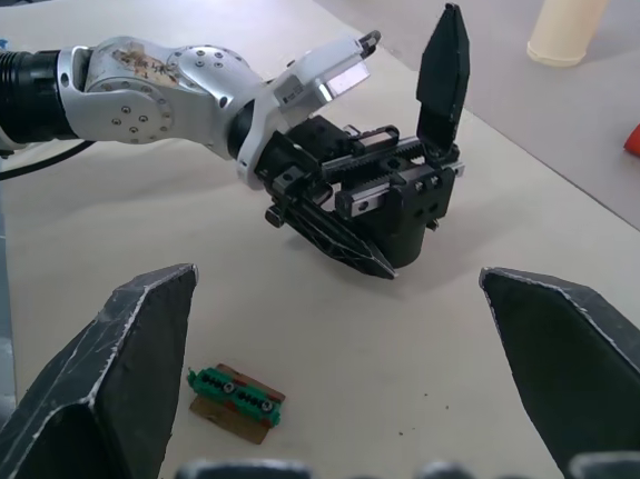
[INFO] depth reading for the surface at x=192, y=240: 11.3 inches.
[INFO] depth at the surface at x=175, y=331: 3.5 inches.
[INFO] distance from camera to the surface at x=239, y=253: 11.0 inches.
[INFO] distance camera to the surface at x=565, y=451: 3.0 inches.
